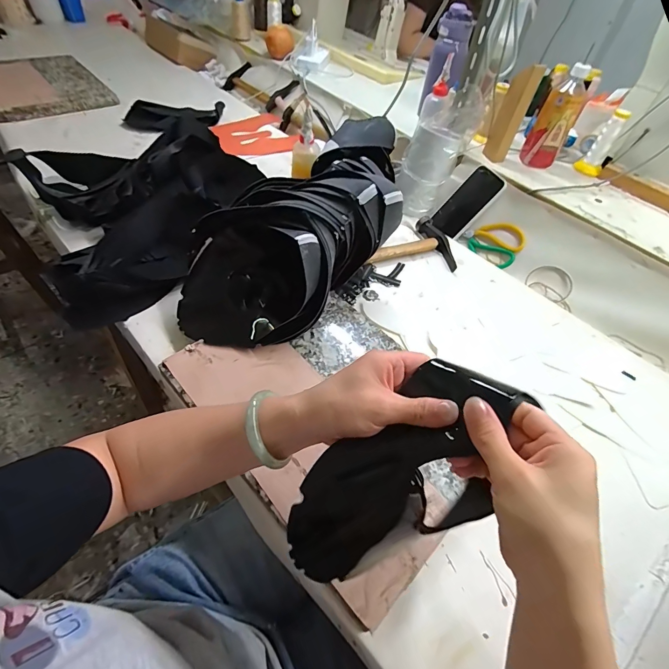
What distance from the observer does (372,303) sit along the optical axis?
63.6cm

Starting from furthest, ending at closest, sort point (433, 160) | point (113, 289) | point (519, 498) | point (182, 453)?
point (433, 160)
point (113, 289)
point (182, 453)
point (519, 498)

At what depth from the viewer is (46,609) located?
22.8 centimetres

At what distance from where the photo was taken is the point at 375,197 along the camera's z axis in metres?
0.539

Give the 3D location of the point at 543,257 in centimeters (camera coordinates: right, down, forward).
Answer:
(41.4, -15.2, 73.6)

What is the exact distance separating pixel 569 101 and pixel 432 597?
0.870 meters

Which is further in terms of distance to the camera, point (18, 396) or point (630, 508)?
point (18, 396)

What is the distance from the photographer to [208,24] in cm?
129.7

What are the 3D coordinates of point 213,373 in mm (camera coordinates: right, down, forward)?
(-160, 52, 492)

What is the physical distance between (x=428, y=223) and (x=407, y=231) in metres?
0.045

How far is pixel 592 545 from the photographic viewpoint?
205mm

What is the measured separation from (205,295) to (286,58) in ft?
3.168

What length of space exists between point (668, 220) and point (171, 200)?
92.2 centimetres

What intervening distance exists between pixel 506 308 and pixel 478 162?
1.194 ft

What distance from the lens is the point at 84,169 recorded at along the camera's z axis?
2.293 ft

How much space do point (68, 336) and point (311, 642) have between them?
134.7cm

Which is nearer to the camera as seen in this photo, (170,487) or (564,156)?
(170,487)

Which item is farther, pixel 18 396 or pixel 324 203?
pixel 18 396

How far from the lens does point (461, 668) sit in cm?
34.2

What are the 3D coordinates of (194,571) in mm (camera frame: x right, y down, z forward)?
(-160, 271, 425)

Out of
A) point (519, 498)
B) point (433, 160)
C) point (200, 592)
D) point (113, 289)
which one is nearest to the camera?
point (519, 498)

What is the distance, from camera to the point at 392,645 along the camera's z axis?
344 mm

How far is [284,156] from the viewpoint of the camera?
0.939m
